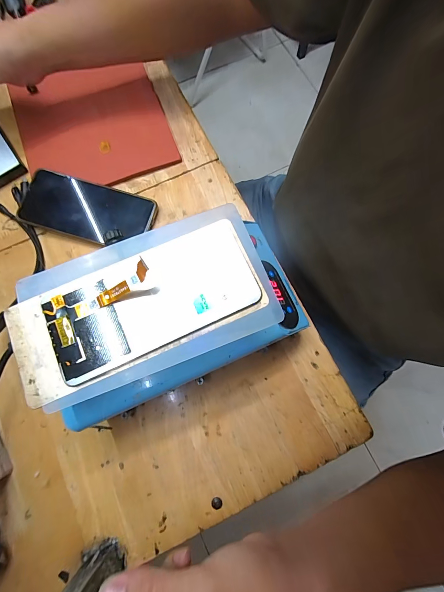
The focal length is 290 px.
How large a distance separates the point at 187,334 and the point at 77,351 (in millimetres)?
81

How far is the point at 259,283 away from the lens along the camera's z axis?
8.91 inches

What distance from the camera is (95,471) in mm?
317

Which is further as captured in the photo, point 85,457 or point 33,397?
point 85,457

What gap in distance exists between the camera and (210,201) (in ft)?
1.288

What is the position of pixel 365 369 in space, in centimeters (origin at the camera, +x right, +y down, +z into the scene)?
(25.4, 12.9, 51.7)

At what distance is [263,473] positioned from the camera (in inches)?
12.39

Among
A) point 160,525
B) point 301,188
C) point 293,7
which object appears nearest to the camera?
point 293,7

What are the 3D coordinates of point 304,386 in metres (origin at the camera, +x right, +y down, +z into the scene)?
(0.096, 0.105, 0.337)

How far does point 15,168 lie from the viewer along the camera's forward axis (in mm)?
388

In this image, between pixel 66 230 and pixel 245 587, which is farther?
pixel 66 230

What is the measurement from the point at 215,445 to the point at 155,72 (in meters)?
0.514

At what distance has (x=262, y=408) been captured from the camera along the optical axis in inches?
13.15

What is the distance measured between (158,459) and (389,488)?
23.9 centimetres

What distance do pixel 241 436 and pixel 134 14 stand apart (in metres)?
0.482

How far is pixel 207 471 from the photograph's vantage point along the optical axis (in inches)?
12.49

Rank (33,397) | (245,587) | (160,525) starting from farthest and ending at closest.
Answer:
(160,525)
(33,397)
(245,587)

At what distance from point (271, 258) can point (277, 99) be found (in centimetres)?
119.4

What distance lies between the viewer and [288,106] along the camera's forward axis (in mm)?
1218

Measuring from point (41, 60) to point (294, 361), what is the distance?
45.2cm

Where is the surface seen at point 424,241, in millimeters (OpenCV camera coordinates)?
(182, -49, 263)

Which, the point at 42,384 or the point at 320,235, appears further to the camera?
the point at 320,235

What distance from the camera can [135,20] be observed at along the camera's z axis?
1.073 feet
